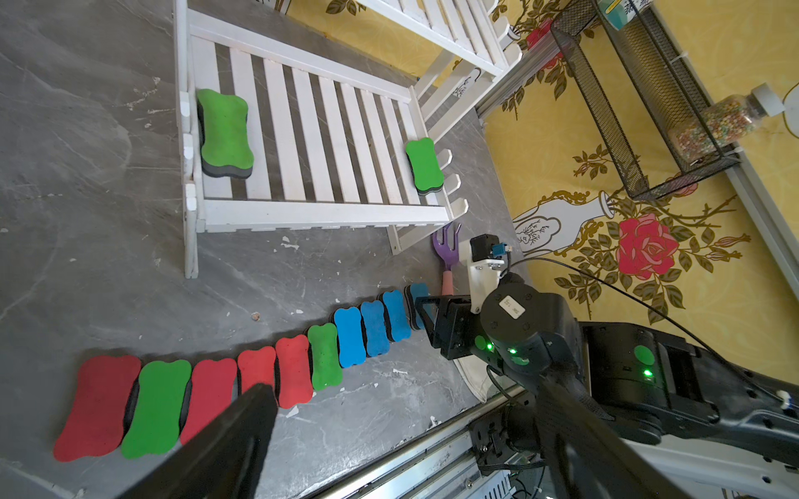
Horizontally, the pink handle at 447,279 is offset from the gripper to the right.
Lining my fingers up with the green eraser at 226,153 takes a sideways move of 14.4 cm left.
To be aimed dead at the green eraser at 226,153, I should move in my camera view up.
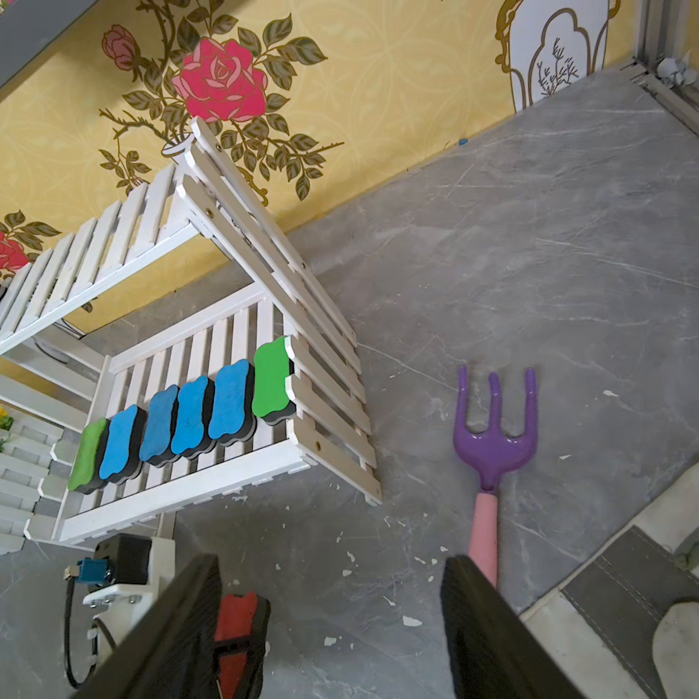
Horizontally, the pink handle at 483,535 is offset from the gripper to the right.
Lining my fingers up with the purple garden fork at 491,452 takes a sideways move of 15.3 cm right.
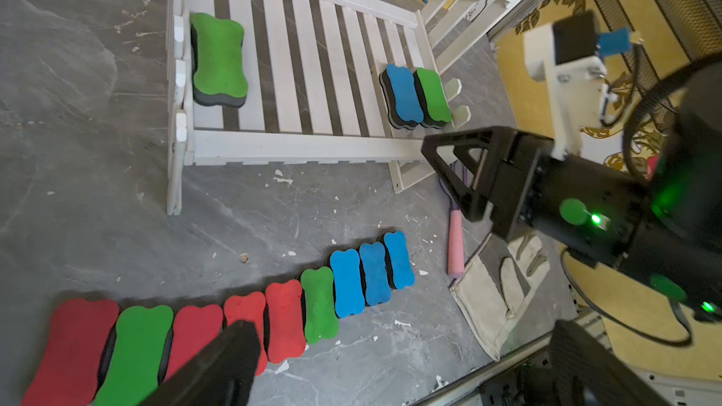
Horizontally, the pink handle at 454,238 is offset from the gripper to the right.
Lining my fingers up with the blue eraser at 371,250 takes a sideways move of 3.7 cm left.
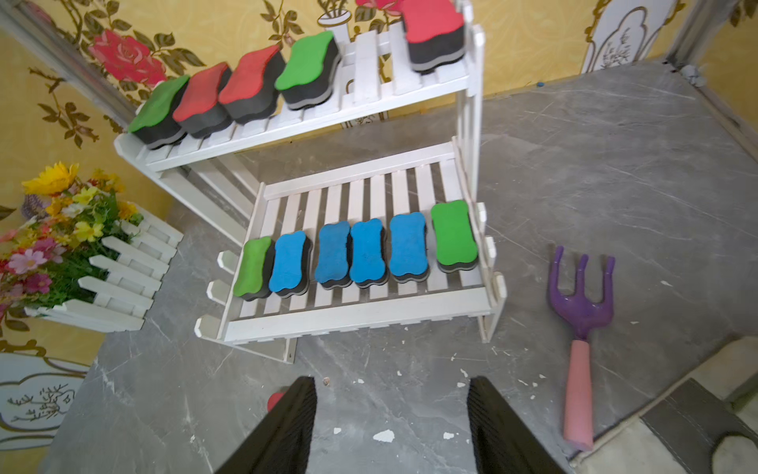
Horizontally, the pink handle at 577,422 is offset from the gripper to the right.
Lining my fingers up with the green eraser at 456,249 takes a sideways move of 6.5 cm right.
